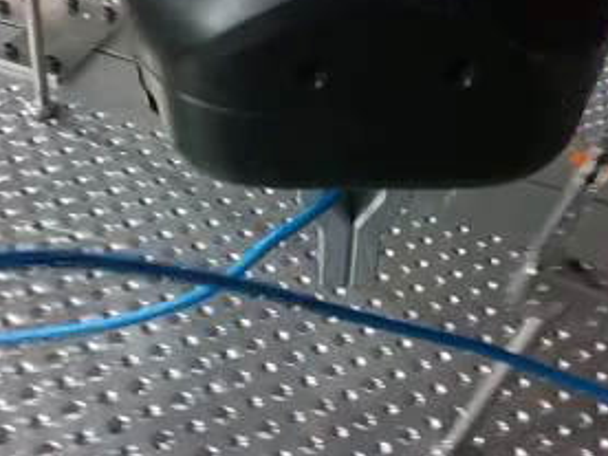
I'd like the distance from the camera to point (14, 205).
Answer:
36.3 cm
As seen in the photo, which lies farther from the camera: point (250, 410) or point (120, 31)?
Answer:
Point (120, 31)
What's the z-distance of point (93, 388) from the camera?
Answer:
29.1 cm
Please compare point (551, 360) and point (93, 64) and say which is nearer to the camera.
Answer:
Point (551, 360)
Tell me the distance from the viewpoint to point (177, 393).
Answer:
29.7 cm
